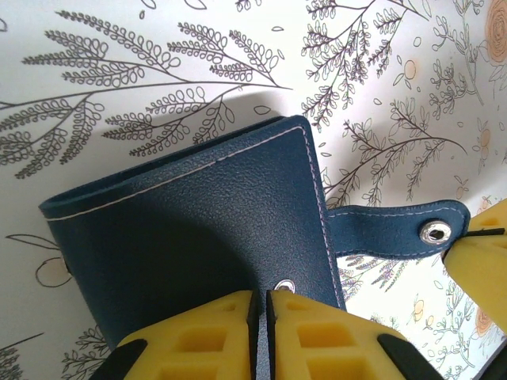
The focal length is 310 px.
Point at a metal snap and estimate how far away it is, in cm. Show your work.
Position in the image: (436, 231)
Edge pixels: (420, 232), (451, 232)
Size in the image = 451 − 420 = 31 px
Physical size ≈ 1.0 cm
Depth = focal length × physical size ÷ size in the image = 310 × 1.0 ÷ 31 = 10.0 cm
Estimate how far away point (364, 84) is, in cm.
12.9
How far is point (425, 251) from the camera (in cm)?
10.9
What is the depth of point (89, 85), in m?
0.076
